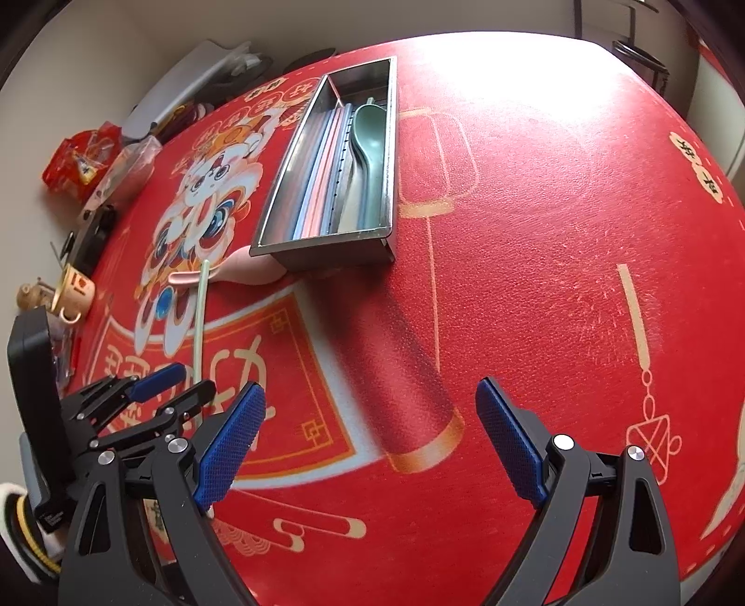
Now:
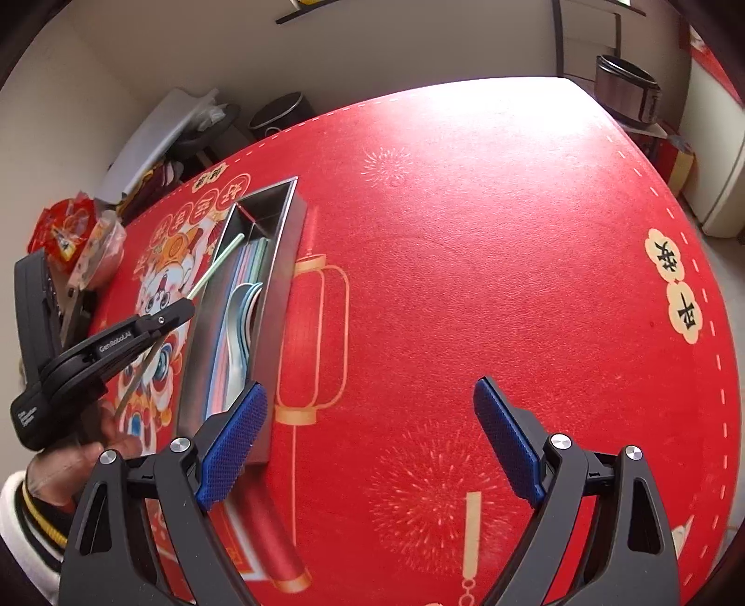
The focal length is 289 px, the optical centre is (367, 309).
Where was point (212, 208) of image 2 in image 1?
[278, 102]
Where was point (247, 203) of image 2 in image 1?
[337, 79]
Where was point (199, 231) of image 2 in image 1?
[265, 117]
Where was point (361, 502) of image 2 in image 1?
[524, 281]
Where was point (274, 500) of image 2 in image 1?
[404, 309]
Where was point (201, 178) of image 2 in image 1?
[255, 91]
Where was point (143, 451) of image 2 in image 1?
[171, 327]
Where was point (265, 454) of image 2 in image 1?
[394, 245]
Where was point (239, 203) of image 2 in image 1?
[330, 76]
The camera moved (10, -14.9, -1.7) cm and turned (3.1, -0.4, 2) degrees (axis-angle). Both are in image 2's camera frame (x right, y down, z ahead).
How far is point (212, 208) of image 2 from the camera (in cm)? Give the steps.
Match in image 1: (278, 102)
Lens distortion: too large to triangulate
Depth ≈ 40.2 cm
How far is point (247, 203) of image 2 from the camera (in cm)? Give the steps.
Match in image 1: (337, 79)
Lens distortion: too large to triangulate
Depth ≈ 30.6 cm
